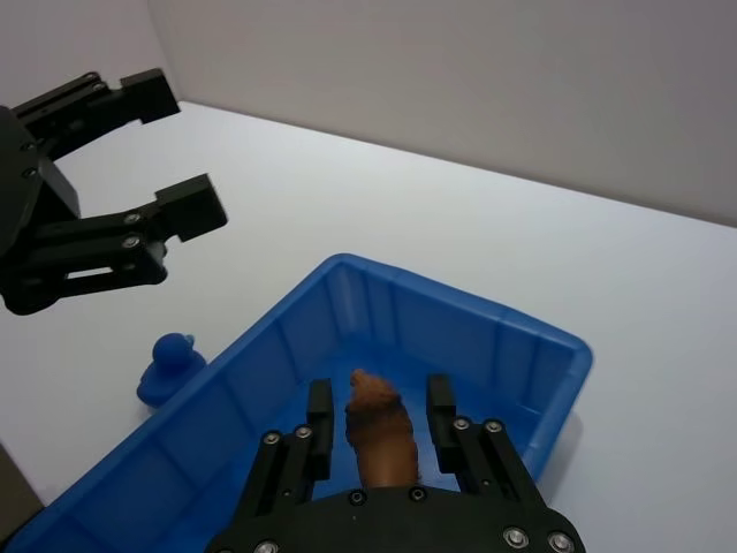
please estimate depth for the spot at [39, 415]
Answer in cm. Return JSON. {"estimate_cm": 34.6}
whether the spot at [226, 272] is farther from the viewer than the spot at [561, 290]
Return JSON. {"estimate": true}
the depth at the spot at [314, 150] (cm)? Return JSON. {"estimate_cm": 60.4}
Distance between the spot at [314, 150] and the spot at [602, 57] please
Answer in cm. Return JSON. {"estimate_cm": 34.7}
For this image, determine the depth of the spot at [602, 57]. Answer in cm. Return JSON. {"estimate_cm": 39.3}
What's the 3D distance the spot at [226, 272] to the spot at [691, 30] (cm)? Return JSON. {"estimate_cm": 44.0}
What's the as-the-crow-flies distance from the spot at [39, 415] to the spot at [561, 290] (cm)? Return JSON. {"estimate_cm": 42.3}
How far does the spot at [249, 236] lie from the point of view of this shot (cm)? Return JSON. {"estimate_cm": 48.3}
